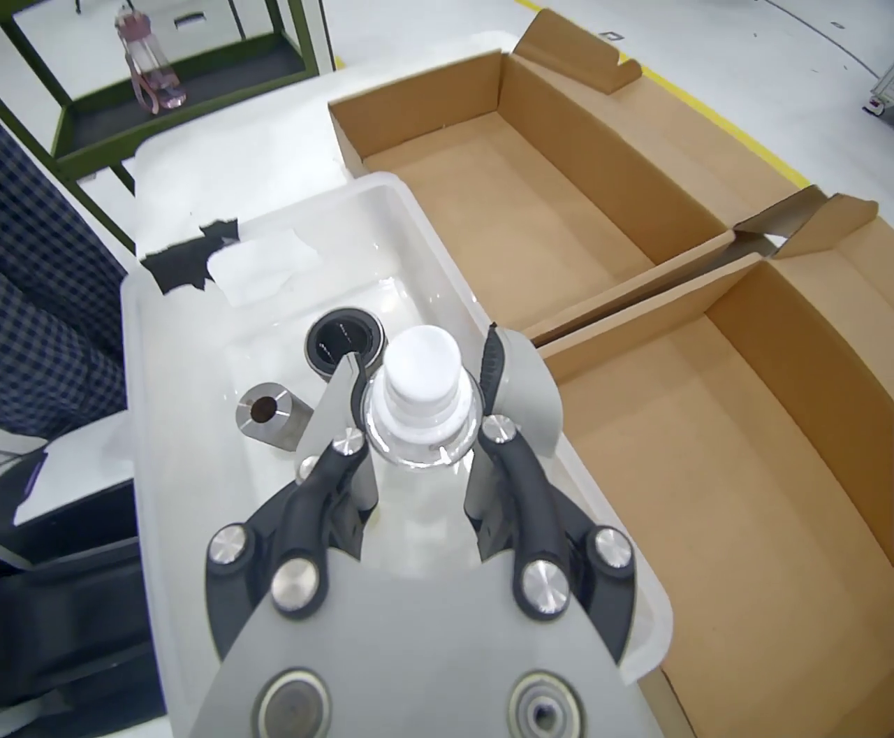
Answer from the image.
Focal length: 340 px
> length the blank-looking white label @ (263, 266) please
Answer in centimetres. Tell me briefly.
Estimated 7.4cm.
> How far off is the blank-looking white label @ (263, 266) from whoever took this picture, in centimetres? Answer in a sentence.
It's 24.8cm away.
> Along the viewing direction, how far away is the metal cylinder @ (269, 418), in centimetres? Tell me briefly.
Roughly 22.6cm.
